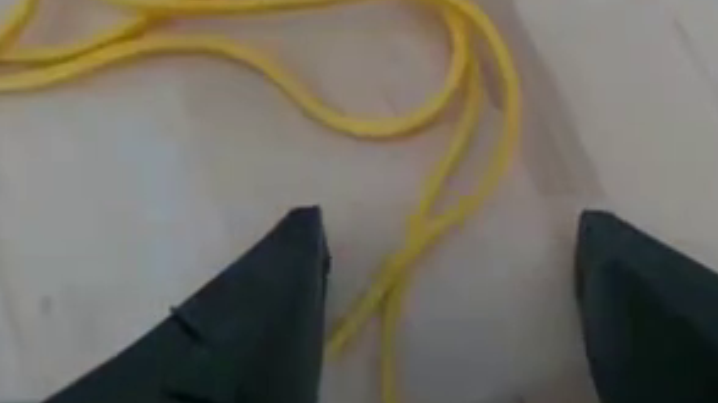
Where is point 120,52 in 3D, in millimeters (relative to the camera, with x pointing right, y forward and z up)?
(-36, 121, 23)

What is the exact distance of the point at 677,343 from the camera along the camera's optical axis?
7.9cm

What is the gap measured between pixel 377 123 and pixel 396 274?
0.074 feet

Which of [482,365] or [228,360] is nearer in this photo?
[228,360]

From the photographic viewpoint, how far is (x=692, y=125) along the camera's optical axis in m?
0.120

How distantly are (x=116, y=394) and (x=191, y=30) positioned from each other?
0.073 meters

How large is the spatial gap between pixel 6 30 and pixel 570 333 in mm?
95

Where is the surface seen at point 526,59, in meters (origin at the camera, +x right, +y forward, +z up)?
(0.026, 0.122, 0.022)

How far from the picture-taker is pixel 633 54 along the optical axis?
0.402ft

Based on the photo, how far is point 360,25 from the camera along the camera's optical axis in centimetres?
12.3

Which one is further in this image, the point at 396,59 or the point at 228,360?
the point at 396,59

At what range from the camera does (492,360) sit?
0.362 feet

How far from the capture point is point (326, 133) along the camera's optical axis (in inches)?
4.68

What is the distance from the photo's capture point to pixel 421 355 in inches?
4.35

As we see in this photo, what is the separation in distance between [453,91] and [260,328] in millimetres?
59

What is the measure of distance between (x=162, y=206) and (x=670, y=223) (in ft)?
0.242

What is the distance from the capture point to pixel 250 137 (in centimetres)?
11.8

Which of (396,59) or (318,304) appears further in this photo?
(396,59)

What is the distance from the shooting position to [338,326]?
0.366ft

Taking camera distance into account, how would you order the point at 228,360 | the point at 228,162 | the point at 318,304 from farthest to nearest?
the point at 228,162 > the point at 318,304 > the point at 228,360

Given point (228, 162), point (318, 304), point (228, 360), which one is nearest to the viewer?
point (228, 360)

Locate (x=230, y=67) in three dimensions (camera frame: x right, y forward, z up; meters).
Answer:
(-0.019, 0.121, 0.021)

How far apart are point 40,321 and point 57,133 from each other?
2.7 centimetres
